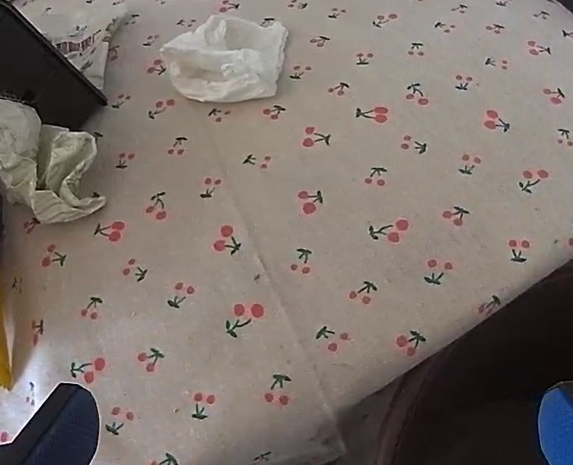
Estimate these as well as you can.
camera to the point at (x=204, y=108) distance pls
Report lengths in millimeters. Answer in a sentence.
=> From where the picture was taken, the point at (x=204, y=108) is about 305 millimeters away.
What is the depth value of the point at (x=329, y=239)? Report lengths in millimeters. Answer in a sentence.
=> From the lens, the point at (x=329, y=239) is about 244 millimeters away.
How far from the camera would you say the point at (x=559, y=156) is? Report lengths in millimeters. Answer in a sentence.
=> From where the picture was taken, the point at (x=559, y=156) is about 246 millimeters away.
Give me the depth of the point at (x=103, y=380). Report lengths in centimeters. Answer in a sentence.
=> Measured from the camera, the point at (x=103, y=380) is 22.5 centimeters away.
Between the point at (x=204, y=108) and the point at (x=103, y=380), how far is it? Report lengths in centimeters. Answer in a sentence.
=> Taking depth into account, the point at (x=103, y=380) and the point at (x=204, y=108) are 16.5 centimeters apart.
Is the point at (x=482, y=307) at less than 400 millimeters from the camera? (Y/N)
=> Y
